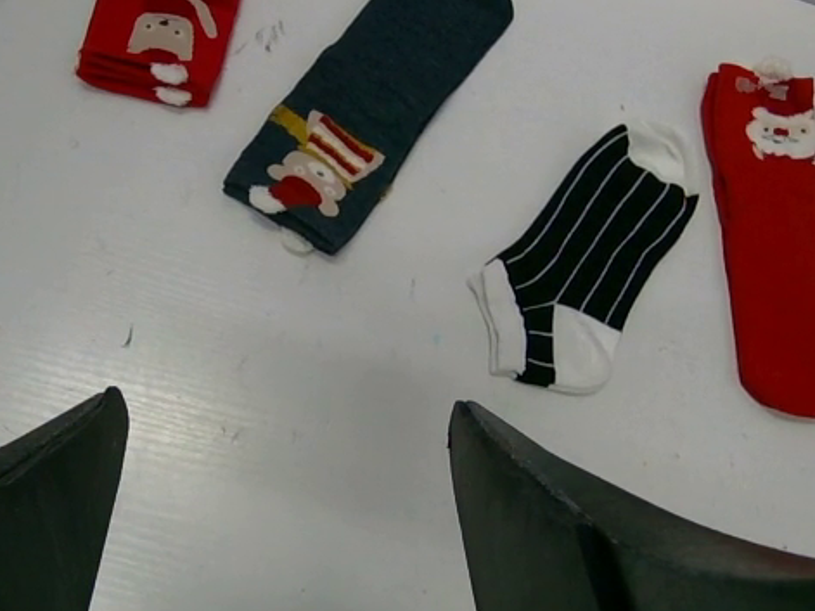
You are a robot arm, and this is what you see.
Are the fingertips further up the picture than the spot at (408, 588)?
Yes
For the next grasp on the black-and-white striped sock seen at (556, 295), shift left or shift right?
Right
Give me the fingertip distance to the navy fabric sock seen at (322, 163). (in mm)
281 millimeters
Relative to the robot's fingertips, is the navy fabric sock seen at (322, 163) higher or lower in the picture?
Higher
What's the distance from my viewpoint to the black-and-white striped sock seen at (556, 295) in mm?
406 millimeters
